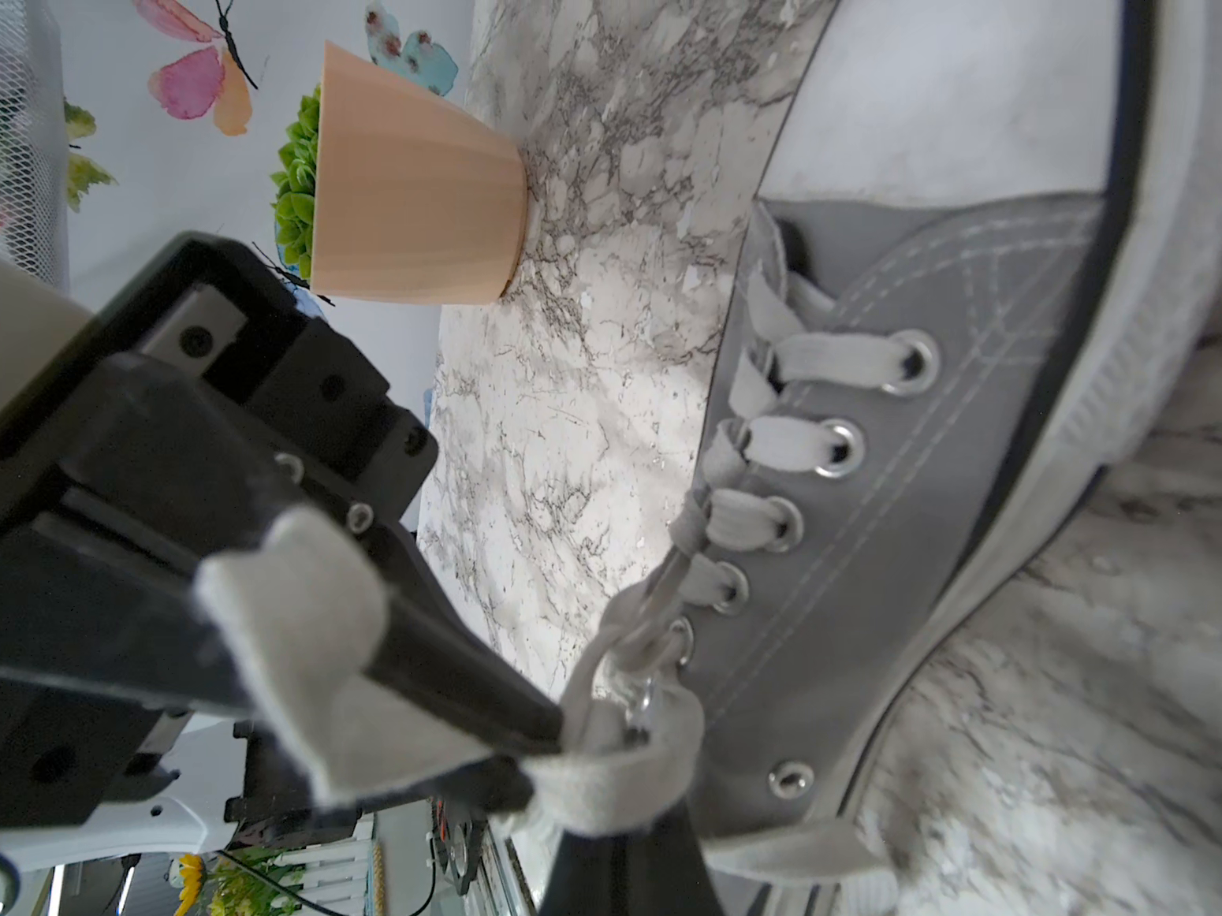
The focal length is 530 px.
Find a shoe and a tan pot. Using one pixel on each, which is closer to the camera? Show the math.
Shoe: pixel (994, 218), depth: about 7.6 cm
Tan pot: pixel (421, 195), depth: about 31.2 cm
Depths: 7.6 < 31.2
Closer to the camera: shoe
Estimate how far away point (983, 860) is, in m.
0.109
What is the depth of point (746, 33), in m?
0.183
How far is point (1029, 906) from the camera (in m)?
0.102
